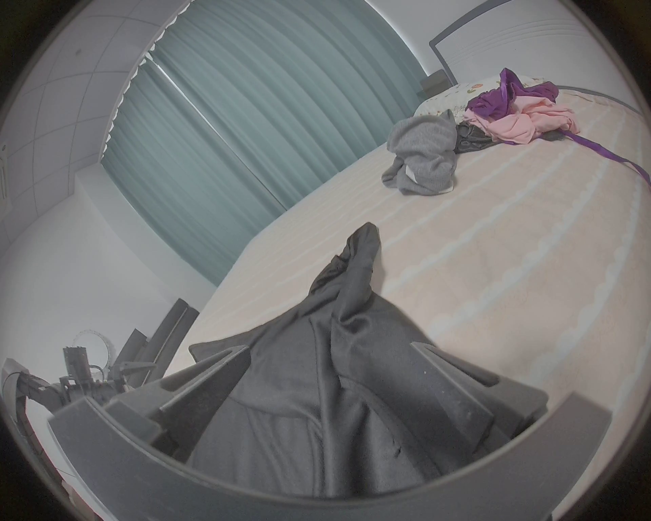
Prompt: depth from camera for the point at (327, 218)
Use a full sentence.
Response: The range from the camera to the point at (327, 218) is 52.7cm.

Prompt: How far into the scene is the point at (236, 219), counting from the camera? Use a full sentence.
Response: In this image, the depth of the point at (236, 219) is roughly 167.0cm.

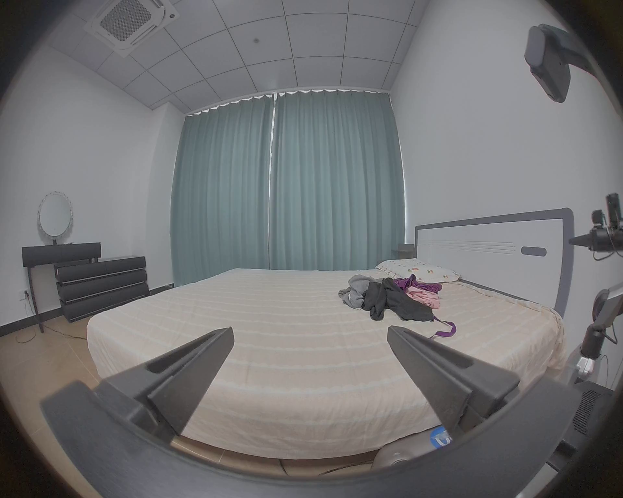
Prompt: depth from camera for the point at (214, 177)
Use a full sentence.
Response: The range from the camera to the point at (214, 177) is 201.4cm.

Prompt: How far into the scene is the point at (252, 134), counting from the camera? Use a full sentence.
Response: In this image, the depth of the point at (252, 134) is roughly 195.0cm.

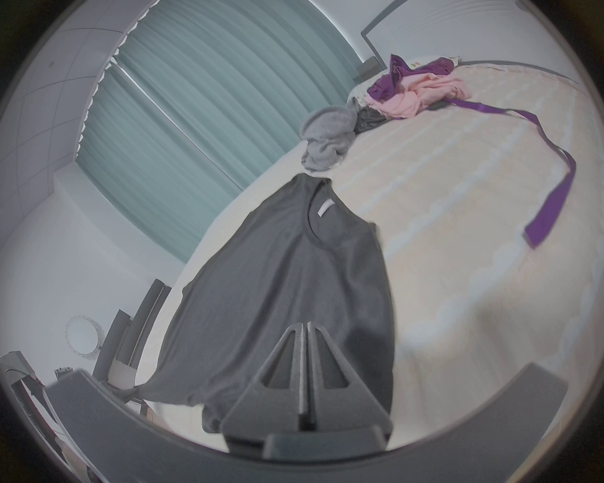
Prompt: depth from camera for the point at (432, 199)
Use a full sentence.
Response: The range from the camera to the point at (432, 199) is 13.7cm.

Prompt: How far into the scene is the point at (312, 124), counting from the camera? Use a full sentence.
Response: In this image, the depth of the point at (312, 124) is roughly 38.0cm.

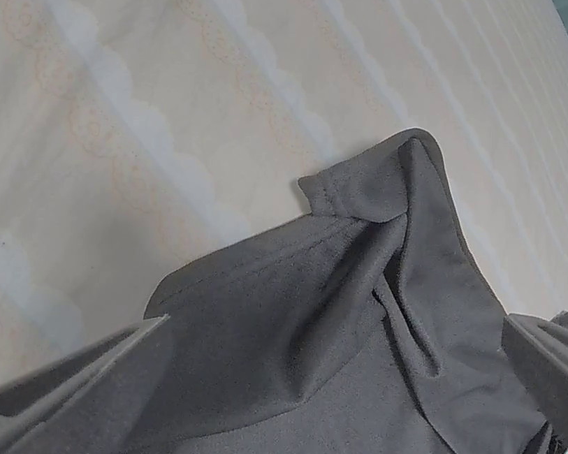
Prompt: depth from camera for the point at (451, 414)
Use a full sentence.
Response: The range from the camera to the point at (451, 414) is 24.0cm.

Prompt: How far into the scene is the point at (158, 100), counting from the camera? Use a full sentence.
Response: In this image, the depth of the point at (158, 100) is roughly 14.9cm.

